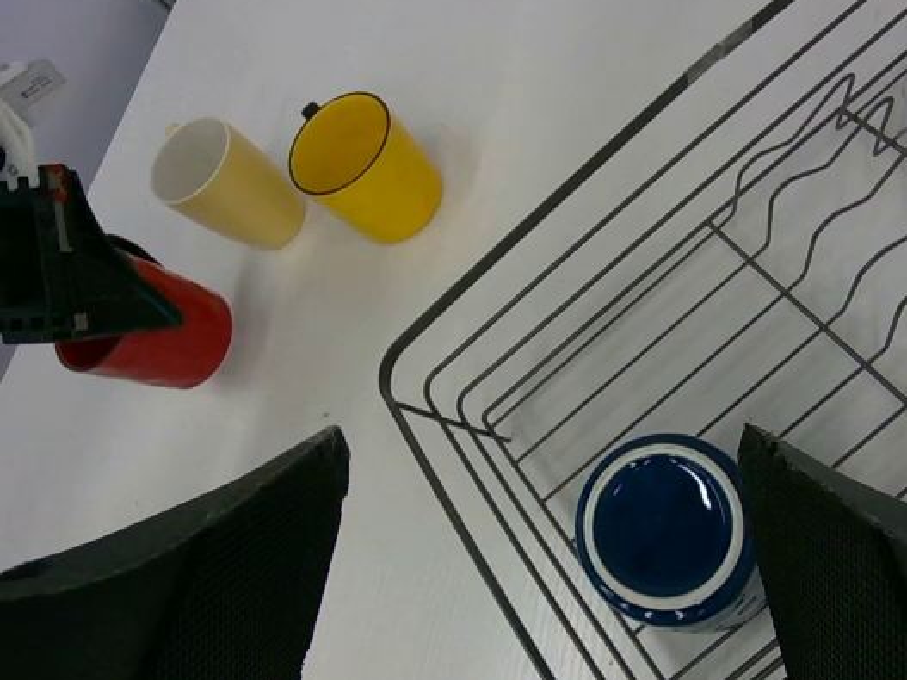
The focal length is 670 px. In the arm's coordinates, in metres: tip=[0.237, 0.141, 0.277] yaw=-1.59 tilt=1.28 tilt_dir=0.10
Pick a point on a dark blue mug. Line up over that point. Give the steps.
Dark blue mug: pixel (663, 539)
Going straight down, the gripper lands at: (680, 528)
Error right in the picture ≈ -0.007 m
Error up in the picture ≈ -0.003 m
Picture right, in the arm's axes = (cos(yaw), sin(yaw)) = (cos(-1.59), sin(-1.59)) = (-0.019, -1.000)
Picture up, in the arm's axes = (-sin(yaw), cos(yaw)) = (1.000, -0.019)
Move = error right · picture right + error up · picture up = -0.007 · (-0.019, -1.000) + (-0.003) · (1.000, -0.019) = (-0.003, 0.007) m
Target = tip + move = (0.237, 0.141) + (-0.003, 0.007) = (0.234, 0.148) m
Length of the move = √((-0.003)² + 0.007²) = 0.008 m
Lined up before moving (within 0.02 m)? 0.008 < 0.02, so yes
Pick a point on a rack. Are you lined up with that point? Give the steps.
Rack: pixel (832, 286)
Going straight down, the gripper lands at: (680, 528)
Error right in the picture ≈ 0.083 m
Error up in the picture ≈ 0.151 m
Picture right, in the arm's axes = (cos(yaw), sin(yaw)) = (cos(-1.59), sin(-1.59)) = (-0.019, -1.000)
Picture up, in the arm's axes = (-sin(yaw), cos(yaw)) = (1.000, -0.019)
Move = error right · picture right + error up · picture up = 0.083 · (-0.019, -1.000) + 0.151 · (1.000, -0.019) = (0.149, -0.086) m
Target = tip + move = (0.237, 0.141) + (0.149, -0.086) = (0.386, 0.055) m
Length of the move = √(0.149² + (-0.086)²) = 0.172 m
Lined up (within 0.02 m)? 0.172 ≥ 0.02, so no
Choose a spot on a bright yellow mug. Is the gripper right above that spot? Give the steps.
Bright yellow mug: pixel (362, 135)
Going straight down, the gripper lands at: (680, 528)
Error right in the picture ≈ -0.234 m
Error up in the picture ≈ 0.320 m
Picture right, in the arm's axes = (cos(yaw), sin(yaw)) = (cos(-1.59), sin(-1.59)) = (-0.019, -1.000)
Picture up, in the arm's axes = (-sin(yaw), cos(yaw)) = (1.000, -0.019)
Move = error right · picture right + error up · picture up = -0.234 · (-0.019, -1.000) + 0.320 · (1.000, -0.019) = (0.324, 0.228) m
Target = tip + move = (0.237, 0.141) + (0.324, 0.228) = (0.561, 0.369) m
Length of the move = √(0.324² + 0.228²) = 0.396 m
Lined up (within 0.02 m)? 0.396 ≥ 0.02, so no
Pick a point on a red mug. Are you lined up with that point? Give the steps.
Red mug: pixel (181, 355)
Going straight down, the gripper lands at: (680, 528)
Error right in the picture ≈ -0.356 m
Error up in the picture ≈ 0.143 m
Picture right, in the arm's axes = (cos(yaw), sin(yaw)) = (cos(-1.59), sin(-1.59)) = (-0.019, -1.000)
Picture up, in the arm's axes = (-sin(yaw), cos(yaw)) = (1.000, -0.019)
Move = error right · picture right + error up · picture up = -0.356 · (-0.019, -1.000) + 0.143 · (1.000, -0.019) = (0.150, 0.353) m
Target = tip + move = (0.237, 0.141) + (0.150, 0.353) = (0.387, 0.494) m
Length of the move = √(0.150² + 0.353²) = 0.384 m
Lined up (within 0.02 m)? 0.384 ≥ 0.02, so no
